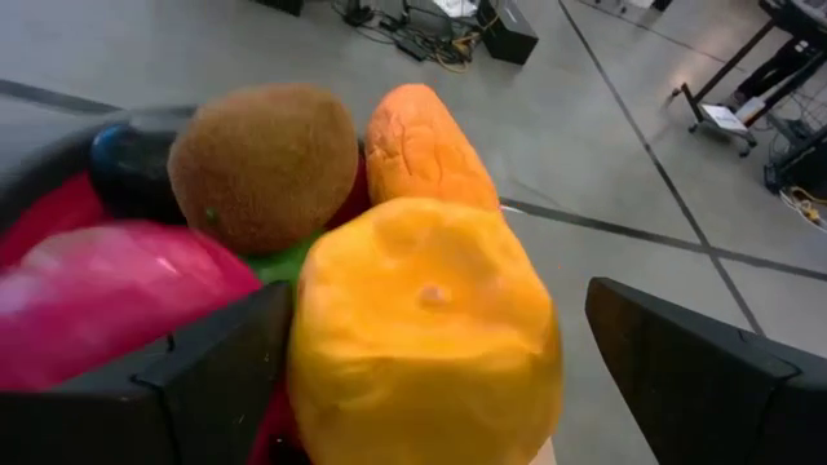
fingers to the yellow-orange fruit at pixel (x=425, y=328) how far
The yellow-orange fruit at pixel (x=425, y=328) is 0.5 inches away.

